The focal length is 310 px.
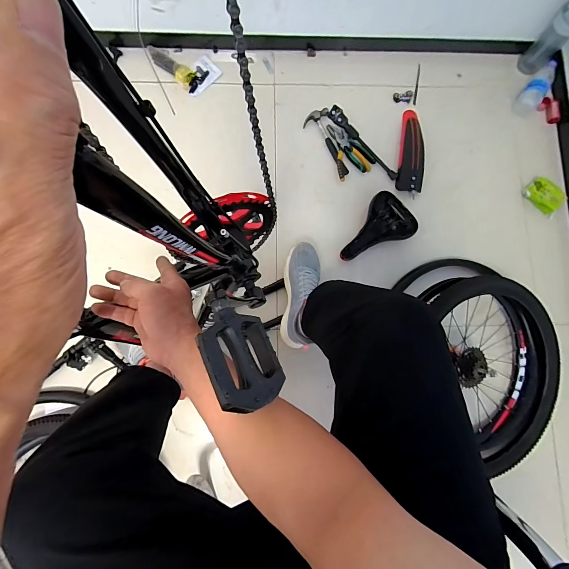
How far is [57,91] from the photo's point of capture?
0.082m

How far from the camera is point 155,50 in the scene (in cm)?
99.3

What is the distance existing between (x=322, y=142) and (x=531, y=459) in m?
1.099

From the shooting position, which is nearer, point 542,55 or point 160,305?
point 160,305

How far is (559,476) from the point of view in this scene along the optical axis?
840 millimetres

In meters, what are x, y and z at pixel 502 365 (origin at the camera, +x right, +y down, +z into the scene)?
(0.644, 0.240, 0.925)

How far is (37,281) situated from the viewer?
9.5 centimetres

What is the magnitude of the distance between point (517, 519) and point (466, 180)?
0.917 metres

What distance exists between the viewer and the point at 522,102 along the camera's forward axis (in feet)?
3.135

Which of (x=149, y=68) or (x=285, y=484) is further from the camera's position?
(x=149, y=68)

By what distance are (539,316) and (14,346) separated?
3.602 ft

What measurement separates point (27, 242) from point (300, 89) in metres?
1.104

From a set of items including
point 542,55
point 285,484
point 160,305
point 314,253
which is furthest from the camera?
point 542,55

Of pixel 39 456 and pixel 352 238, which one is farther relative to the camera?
pixel 352 238

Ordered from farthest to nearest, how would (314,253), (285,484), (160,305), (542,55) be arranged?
(542,55)
(314,253)
(160,305)
(285,484)

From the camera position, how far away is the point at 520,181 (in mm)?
957

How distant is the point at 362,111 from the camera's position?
1.023 m

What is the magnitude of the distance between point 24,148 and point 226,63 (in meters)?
1.125

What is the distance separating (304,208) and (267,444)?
754mm

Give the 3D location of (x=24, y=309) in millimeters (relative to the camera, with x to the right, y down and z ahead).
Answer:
(-79, 8, 95)

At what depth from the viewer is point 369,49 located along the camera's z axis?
3.265ft

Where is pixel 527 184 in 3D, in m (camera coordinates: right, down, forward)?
(0.741, -0.305, 0.953)

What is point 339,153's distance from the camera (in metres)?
0.961
